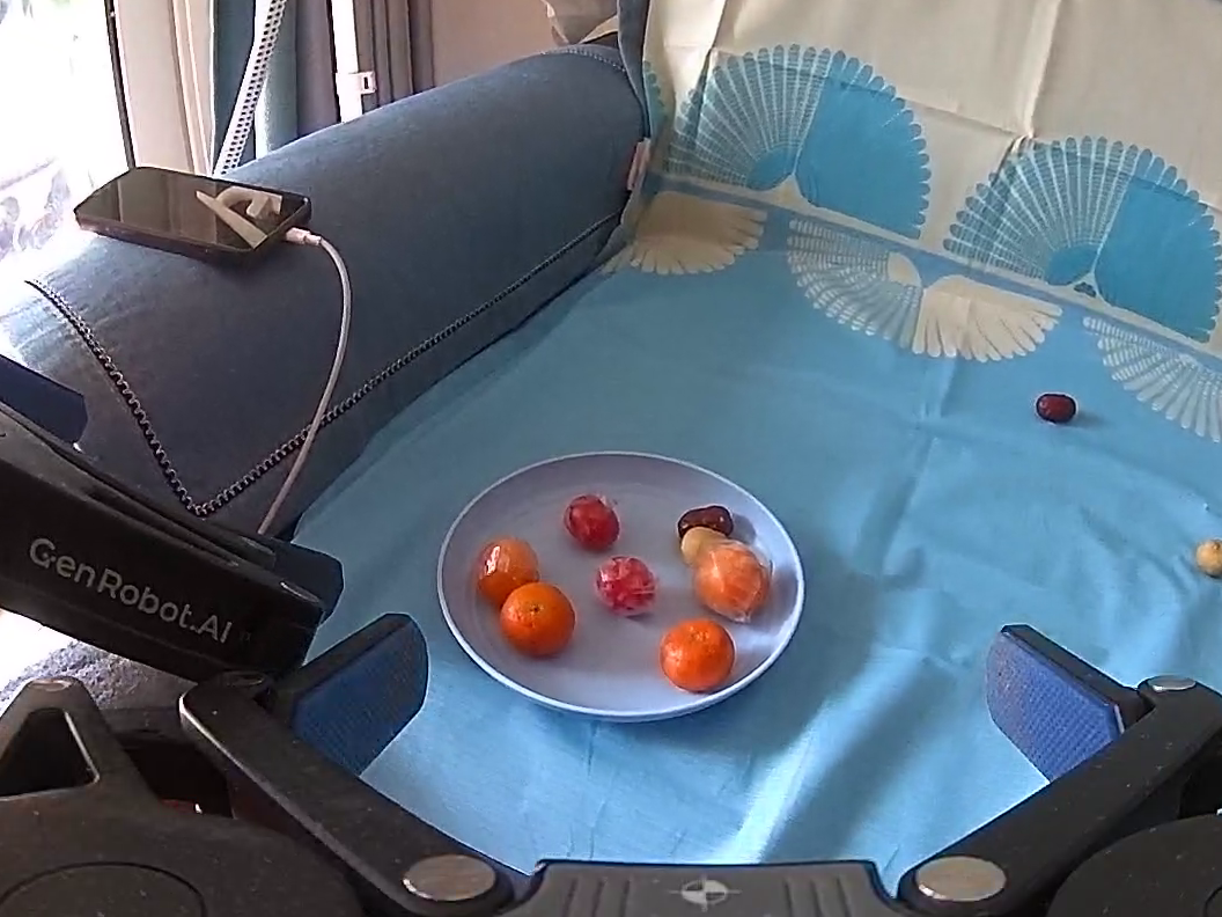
The plate is approximately 19.6 centimeters in width.
The 3D distance between the plate at [609, 674] and the phone at [166, 210] comes to 39.1 centimeters.
Measured from the camera, the phone at [166, 210] is 45.4 centimeters away.
